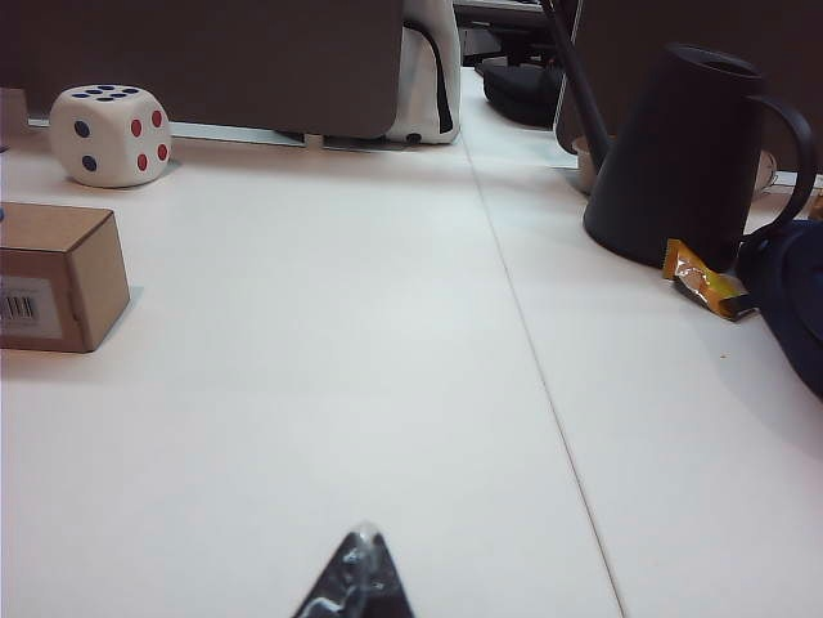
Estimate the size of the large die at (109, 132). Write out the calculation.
Actual span ≈ 10.2 cm
Edge pixels: (109, 85), (109, 188)
Span in pixels = 188 - 85 = 103 px
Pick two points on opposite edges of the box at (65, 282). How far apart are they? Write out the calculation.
Actual span ≈ 9.1 cm
Edge pixels: (65, 206), (65, 352)
Span in pixels = 352 - 206 = 146 px
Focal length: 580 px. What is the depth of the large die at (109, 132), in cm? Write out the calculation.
Depth = focal length * actual span / span in pixels = 580 * 10.2 / 103 = 57.4 cm
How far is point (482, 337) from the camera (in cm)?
40.5
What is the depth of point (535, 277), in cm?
48.9
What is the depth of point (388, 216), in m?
0.571
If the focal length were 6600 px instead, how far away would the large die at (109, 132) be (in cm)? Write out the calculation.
Depth = focal length * actual span / span in pixels = 6600 * 10.2 / 103 = 653.6 cm
